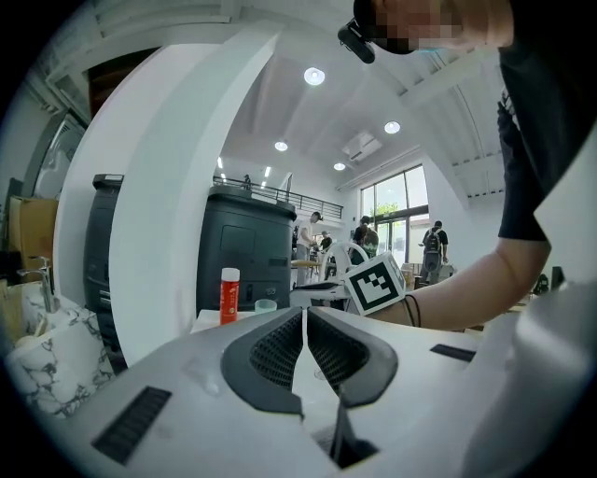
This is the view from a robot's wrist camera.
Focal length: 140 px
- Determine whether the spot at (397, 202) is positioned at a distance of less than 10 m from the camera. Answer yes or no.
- yes
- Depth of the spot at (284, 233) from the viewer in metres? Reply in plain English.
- Somewhere near 0.79 m.
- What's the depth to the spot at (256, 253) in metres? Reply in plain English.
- Its depth is about 0.68 m.
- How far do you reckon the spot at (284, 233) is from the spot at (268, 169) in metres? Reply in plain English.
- approx 6.15 m
